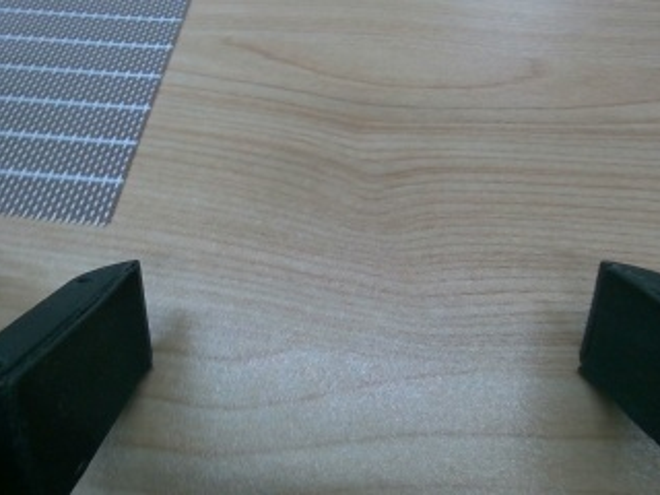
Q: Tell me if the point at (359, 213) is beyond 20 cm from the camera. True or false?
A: False.
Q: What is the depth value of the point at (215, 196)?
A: Approx. 12 cm.
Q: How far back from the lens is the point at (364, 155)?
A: Approx. 12 cm.
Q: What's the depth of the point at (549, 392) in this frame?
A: Approx. 10 cm.
